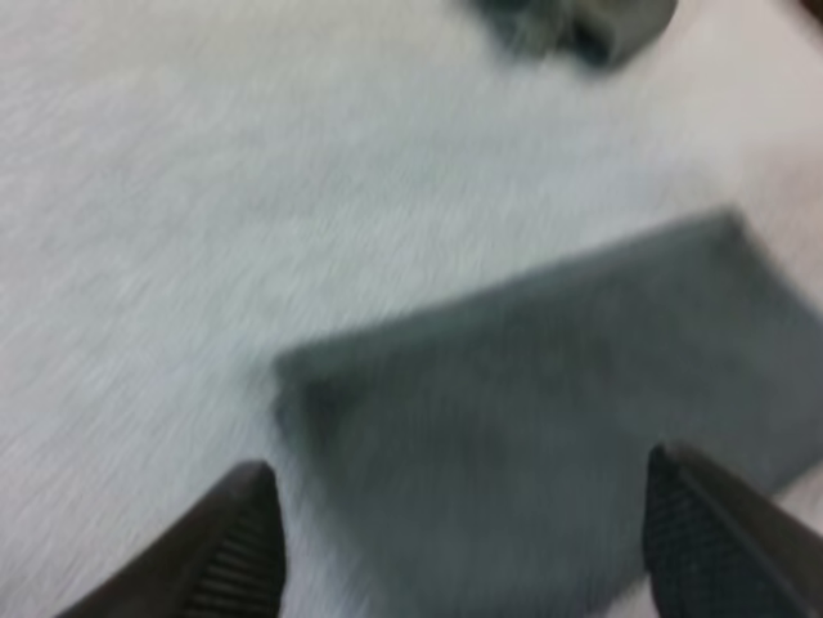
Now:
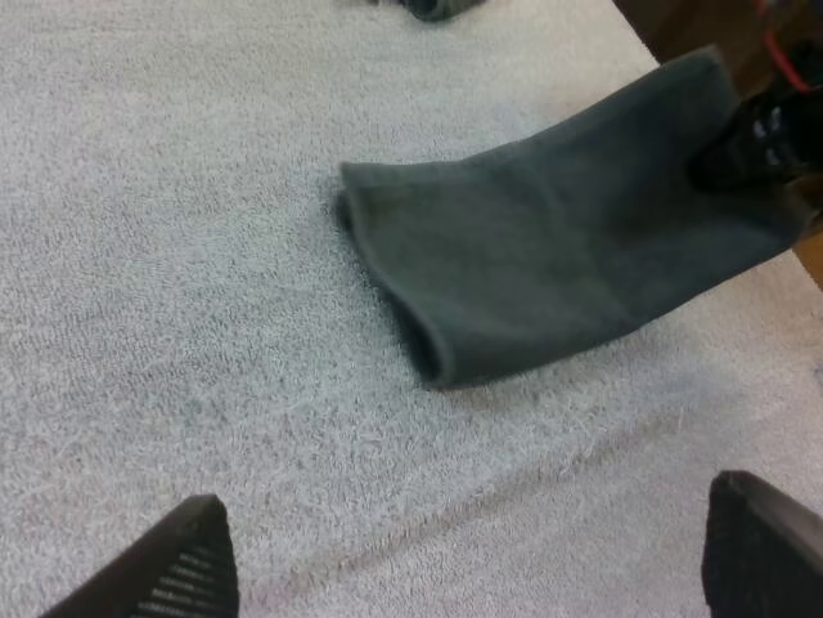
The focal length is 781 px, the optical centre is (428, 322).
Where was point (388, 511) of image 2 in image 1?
out of view
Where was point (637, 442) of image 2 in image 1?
out of view
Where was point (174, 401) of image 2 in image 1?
out of view
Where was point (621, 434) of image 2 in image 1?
out of view
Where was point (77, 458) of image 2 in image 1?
out of view
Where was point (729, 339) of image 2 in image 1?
out of view
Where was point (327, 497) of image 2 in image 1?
out of view
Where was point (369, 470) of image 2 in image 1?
out of view
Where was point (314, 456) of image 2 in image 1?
out of view
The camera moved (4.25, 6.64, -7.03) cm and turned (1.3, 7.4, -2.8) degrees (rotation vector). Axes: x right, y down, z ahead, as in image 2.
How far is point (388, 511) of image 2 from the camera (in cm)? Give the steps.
Same point in image 1: out of view, so can't triangulate
Depth ≈ 30.9 cm
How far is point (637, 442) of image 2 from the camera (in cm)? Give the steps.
Same point in image 1: out of view, so can't triangulate
Depth ≈ 40.0 cm
